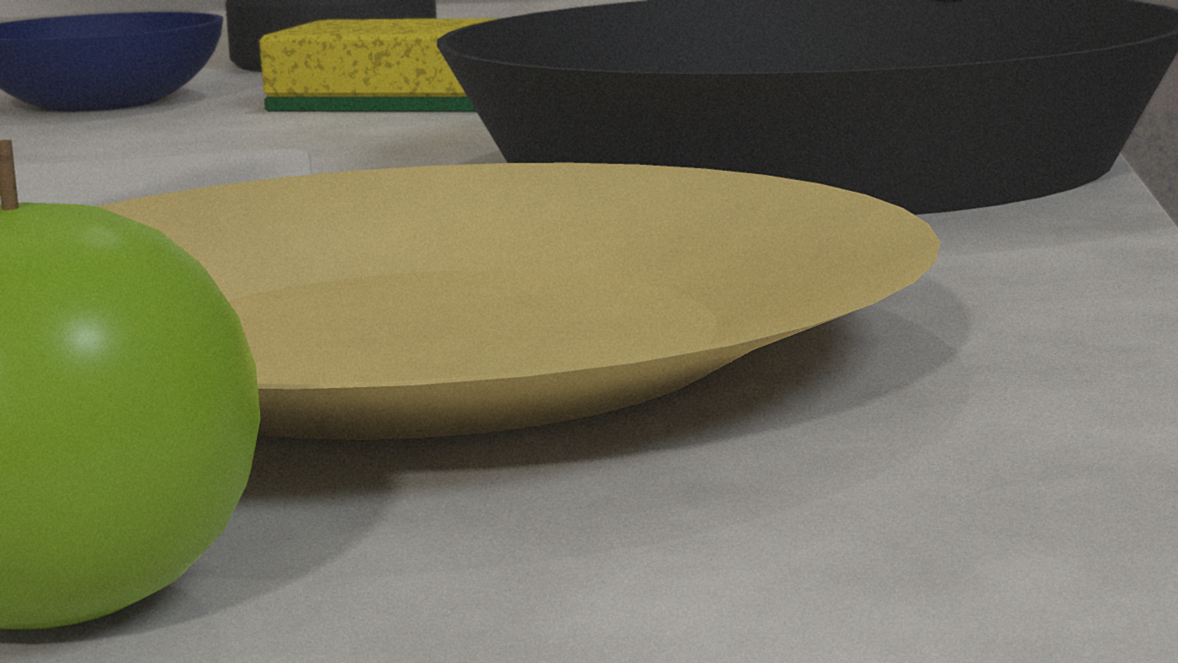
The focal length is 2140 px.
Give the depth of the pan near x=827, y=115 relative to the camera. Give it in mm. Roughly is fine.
That's 584 millimeters.

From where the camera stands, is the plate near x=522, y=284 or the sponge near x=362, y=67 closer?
The plate is closer.

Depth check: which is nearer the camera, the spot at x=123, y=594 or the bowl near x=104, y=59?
The spot at x=123, y=594.

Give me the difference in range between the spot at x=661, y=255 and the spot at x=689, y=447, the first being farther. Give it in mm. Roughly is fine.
The spot at x=661, y=255 is 123 millimeters farther back.

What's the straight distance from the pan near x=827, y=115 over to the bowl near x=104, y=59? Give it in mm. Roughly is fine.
roughly 387 millimeters

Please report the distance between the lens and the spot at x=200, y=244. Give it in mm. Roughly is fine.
The depth is 535 millimeters.

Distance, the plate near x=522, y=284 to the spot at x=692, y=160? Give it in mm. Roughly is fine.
Just about 103 millimeters.

